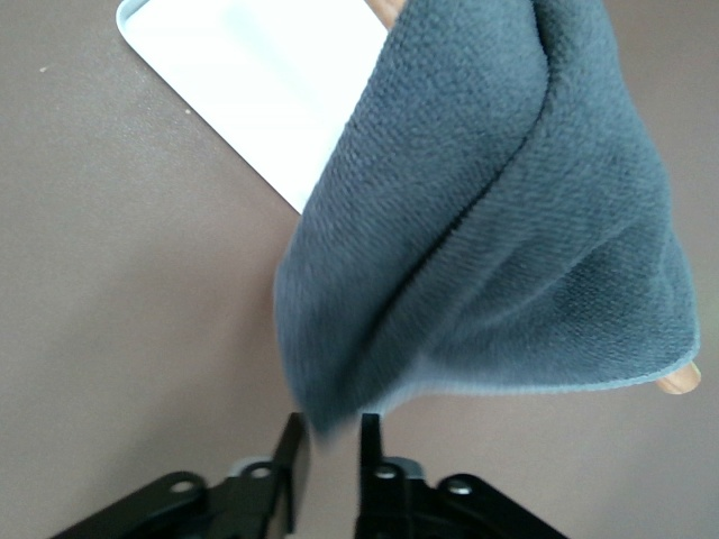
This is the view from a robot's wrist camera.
Query: Find the distance between the point at (612,364) and the camera.
Result: 0.143 m.
Query: how far is the point at (53,183) from the point at (612,364) in real life
Result: 0.228 m.
Query: So how far is the point at (352,444) from the point at (431,121)?
Result: 0.200 m.
Query: How far does the camera sit from the point at (352,444)?
Result: 0.252 m.
Query: Which is nearer in depth, the point at (125,275) or the point at (390,358)?
Result: The point at (390,358).
Query: In three-dimensional space, how far apart are the point at (390,358) and the point at (125,275)?
Result: 0.132 m.
Query: From the camera, how far is the point at (431,121)?
Result: 0.107 m.
